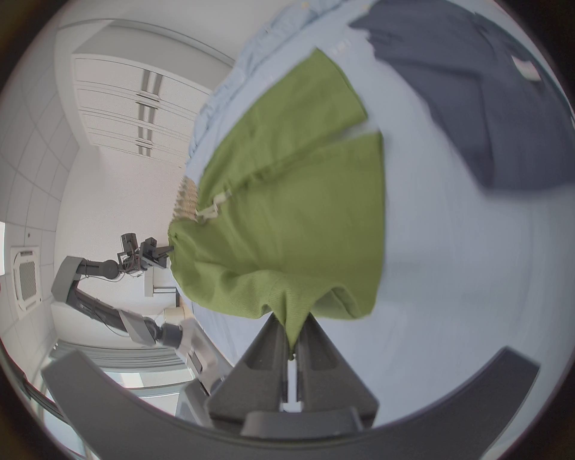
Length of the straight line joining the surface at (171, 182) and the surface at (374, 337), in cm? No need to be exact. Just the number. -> 317
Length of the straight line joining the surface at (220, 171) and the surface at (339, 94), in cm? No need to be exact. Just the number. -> 28
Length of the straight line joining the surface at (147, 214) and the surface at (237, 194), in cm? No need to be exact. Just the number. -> 331
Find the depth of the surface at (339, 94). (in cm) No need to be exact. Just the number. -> 14
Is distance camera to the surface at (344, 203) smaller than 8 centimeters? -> No
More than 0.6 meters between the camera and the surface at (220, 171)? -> No
